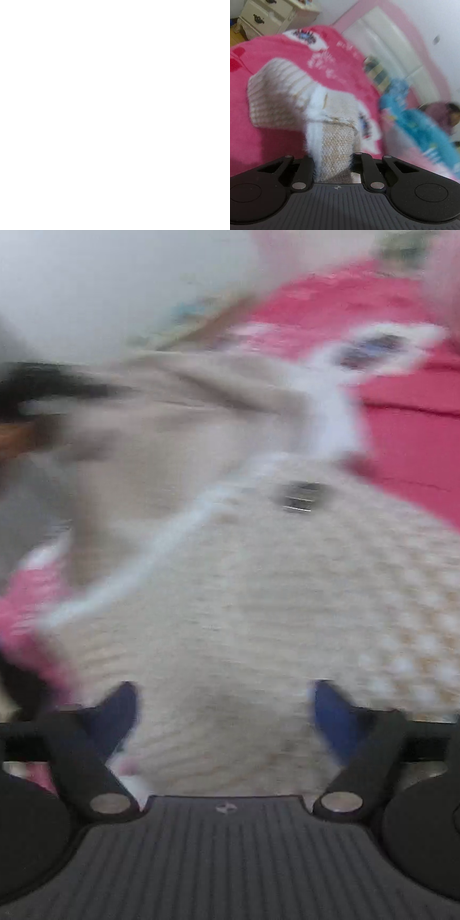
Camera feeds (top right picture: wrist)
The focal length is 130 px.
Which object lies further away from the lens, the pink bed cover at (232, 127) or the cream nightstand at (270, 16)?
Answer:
The cream nightstand
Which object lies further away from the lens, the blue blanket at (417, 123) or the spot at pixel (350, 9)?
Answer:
The spot at pixel (350, 9)
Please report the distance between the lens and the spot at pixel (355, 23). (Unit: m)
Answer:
Around 0.866 m
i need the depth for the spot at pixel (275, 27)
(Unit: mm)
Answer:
Around 666 mm
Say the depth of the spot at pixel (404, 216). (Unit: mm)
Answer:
Around 40 mm
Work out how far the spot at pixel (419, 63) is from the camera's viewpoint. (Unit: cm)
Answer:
Around 96.2 cm
